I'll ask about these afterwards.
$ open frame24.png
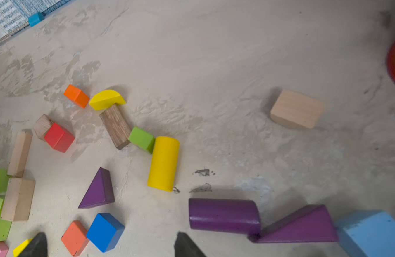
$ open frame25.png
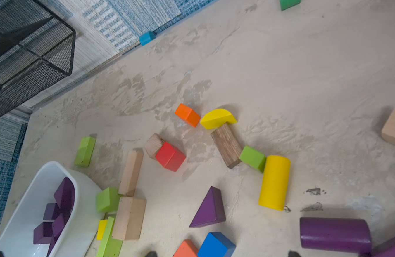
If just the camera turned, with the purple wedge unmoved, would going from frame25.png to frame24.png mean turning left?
no

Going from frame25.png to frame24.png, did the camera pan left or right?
right

